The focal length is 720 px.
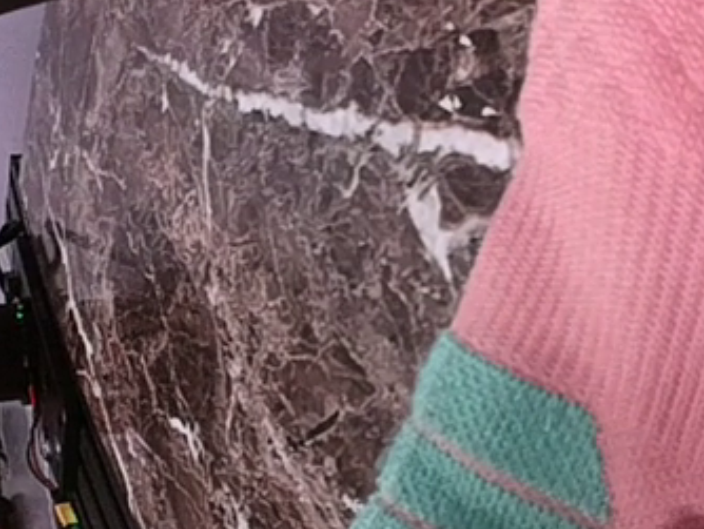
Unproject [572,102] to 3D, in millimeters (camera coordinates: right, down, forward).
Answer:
(28, -22, 89)

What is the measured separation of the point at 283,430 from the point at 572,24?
126 millimetres

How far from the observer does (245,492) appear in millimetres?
200

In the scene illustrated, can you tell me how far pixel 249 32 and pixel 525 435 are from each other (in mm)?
147

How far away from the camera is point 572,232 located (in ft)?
0.30

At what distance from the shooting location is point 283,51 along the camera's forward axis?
0.593 ft

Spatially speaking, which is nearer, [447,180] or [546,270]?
[546,270]

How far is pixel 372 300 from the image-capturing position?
14.8 centimetres

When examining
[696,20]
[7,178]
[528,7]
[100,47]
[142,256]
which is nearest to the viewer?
[696,20]

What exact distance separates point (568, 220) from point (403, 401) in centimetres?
6.2

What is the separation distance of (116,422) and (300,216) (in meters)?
0.18

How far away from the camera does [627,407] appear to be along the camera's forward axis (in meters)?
0.08

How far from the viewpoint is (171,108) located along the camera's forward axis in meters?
0.25

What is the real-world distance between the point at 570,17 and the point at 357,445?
100 mm

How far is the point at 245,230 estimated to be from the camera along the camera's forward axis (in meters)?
0.20

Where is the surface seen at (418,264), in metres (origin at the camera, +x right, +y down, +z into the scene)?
(0.013, 0.000, 0.136)

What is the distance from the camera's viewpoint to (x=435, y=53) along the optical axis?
133 mm

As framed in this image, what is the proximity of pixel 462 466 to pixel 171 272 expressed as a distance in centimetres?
16.9

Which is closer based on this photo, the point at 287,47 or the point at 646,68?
the point at 646,68

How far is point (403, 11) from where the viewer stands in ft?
0.46

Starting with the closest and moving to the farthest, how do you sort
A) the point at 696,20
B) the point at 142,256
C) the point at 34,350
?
the point at 696,20 < the point at 142,256 < the point at 34,350

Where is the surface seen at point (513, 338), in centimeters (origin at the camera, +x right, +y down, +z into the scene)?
(2.2, 1.0, 9.6)

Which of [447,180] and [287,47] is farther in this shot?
[287,47]
